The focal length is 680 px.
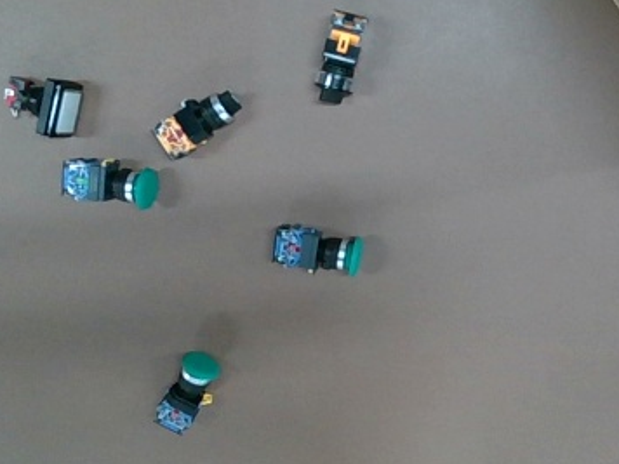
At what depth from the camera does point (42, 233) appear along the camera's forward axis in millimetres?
677

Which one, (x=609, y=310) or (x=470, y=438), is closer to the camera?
(x=609, y=310)

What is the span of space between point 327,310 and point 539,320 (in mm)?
206

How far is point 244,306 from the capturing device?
66.6cm

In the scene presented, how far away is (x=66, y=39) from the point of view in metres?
0.63

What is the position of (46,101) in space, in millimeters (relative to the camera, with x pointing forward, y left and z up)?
(614, 227, 113)

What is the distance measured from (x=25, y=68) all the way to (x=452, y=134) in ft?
1.29

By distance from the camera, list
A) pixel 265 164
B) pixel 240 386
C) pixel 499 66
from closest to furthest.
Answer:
pixel 499 66 → pixel 265 164 → pixel 240 386

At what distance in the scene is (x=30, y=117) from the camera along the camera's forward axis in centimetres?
65.4

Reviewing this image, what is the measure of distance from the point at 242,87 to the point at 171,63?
67mm

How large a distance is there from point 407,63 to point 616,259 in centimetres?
26.8

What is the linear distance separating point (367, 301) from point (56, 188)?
31.4 cm

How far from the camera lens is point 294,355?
0.67 m

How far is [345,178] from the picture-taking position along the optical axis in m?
0.63

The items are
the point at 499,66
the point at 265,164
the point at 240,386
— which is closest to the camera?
the point at 499,66

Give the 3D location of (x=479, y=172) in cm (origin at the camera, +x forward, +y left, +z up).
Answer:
(60.9, -15.7, 5.4)

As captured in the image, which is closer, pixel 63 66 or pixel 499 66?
pixel 499 66

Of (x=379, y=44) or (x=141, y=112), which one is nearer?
(x=379, y=44)

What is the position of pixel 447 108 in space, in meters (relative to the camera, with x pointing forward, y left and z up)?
(0.601, -0.125, 0.111)

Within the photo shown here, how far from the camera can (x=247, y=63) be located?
61.6 centimetres

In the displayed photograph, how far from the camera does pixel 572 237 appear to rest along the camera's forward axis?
610 mm

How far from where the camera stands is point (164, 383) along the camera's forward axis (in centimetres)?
69.5

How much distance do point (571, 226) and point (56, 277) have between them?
1.635 feet
